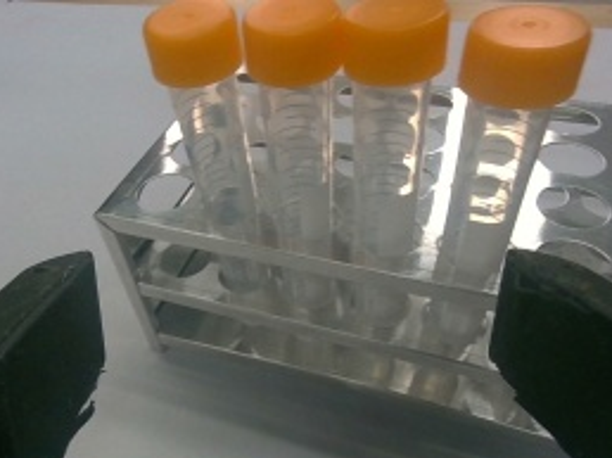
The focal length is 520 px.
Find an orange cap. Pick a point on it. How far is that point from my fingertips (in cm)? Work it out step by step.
Where the fingertips would meet: pixel (301, 314), depth ≈ 11.2 cm
Orange cap: pixel (527, 41), depth ≈ 8.8 cm
Ahead = object depth − fingertip depth = 8.8 − 11.2 = -2.4 cm
Right of the fingertips ≈ 3.7 cm
Down from the fingertips ≈ -4.8 cm
Straight-line distance = √(ahead² + right² + down²) = √((-2.4)² + 3.7² + (-4.8)²) = 6.5 cm
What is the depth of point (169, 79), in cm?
11.3
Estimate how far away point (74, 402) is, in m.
0.088
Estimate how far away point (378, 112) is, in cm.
10.8
